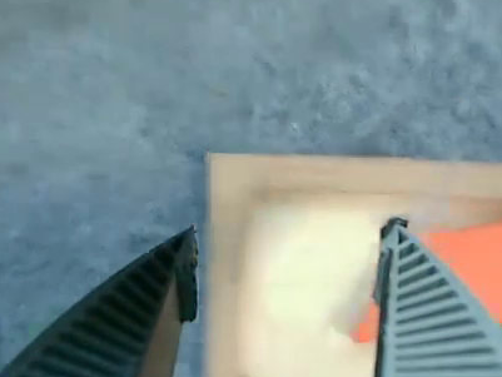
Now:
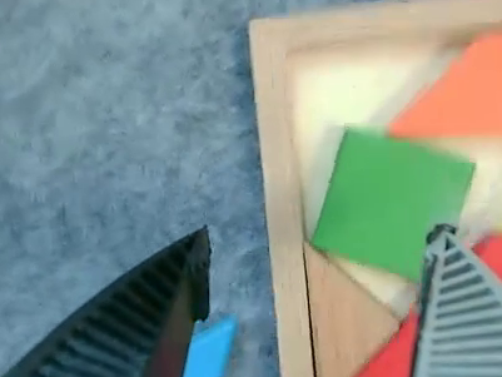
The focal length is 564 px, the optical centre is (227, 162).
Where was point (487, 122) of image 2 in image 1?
hidden
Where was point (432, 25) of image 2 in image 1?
[388, 187]
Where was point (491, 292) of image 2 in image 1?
on the gripper
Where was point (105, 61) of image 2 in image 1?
[58, 168]
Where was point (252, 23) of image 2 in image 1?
[212, 155]
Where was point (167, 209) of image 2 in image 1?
hidden
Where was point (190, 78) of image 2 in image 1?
[144, 198]
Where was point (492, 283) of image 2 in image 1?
on the gripper
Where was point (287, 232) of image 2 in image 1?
out of view
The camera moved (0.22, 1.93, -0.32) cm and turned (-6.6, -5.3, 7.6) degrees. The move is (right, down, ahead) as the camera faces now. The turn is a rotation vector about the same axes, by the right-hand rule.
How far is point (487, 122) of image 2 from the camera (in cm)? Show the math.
Match in image 1: hidden, so can't triangulate
Depth by eye ~ 14.9 cm
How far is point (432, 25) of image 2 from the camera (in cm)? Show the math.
Match in image 1: (388, 187)
Lens distortion: small
Without the rotation = (388, 187) rotated by (6.6, 5.3, -7.6) degrees = (444, 96)
Parallax in y = 96 - 25 = 71 px
Pixels from centre = 96 - 162 = -66 px
Depth = (focal length * move down - pixels from centre * move ahead) / parallax = (564 * 1.93 - (-66) * (-0.32)) / 71 = (1088.52 - 21.12) / 71 = 1067.4 / 71 = 15.0 cm
